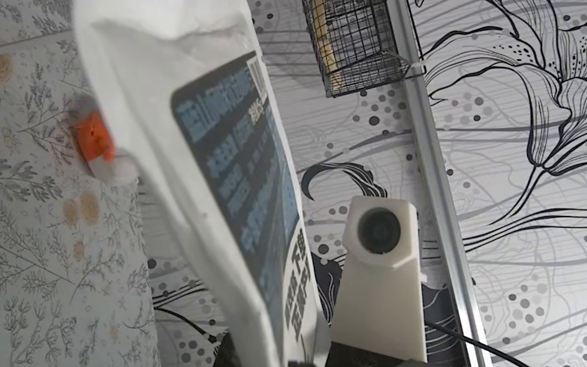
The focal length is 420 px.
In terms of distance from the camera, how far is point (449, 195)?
661 millimetres

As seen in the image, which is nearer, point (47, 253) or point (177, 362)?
point (47, 253)

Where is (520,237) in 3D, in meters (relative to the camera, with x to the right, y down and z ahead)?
(0.344, 0.074, 0.678)

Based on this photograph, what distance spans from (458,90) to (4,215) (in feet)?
2.091

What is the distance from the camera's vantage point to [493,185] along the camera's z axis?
683 mm

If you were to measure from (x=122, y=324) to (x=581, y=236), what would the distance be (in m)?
0.666

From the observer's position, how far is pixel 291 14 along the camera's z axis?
0.709m

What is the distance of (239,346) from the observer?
67mm

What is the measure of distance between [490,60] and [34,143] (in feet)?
2.153

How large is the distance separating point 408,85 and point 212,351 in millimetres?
506

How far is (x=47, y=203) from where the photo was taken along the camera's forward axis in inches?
16.38

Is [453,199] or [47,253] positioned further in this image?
[453,199]

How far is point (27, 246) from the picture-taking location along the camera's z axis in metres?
0.377

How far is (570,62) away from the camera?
2.214ft

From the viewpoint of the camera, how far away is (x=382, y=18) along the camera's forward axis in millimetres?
665

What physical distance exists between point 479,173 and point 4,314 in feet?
2.097

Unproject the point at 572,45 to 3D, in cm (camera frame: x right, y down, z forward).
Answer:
(43.6, -20.5, 67.5)

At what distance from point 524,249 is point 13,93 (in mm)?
705

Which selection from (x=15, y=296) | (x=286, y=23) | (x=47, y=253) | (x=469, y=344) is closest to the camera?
(x=15, y=296)

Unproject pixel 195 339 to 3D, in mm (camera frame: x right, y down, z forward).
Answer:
(-159, 232, 692)

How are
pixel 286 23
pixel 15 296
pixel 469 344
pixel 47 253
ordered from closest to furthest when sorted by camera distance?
pixel 15 296, pixel 47 253, pixel 469 344, pixel 286 23

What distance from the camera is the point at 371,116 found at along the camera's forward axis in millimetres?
695

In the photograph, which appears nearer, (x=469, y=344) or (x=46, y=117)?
(x=46, y=117)
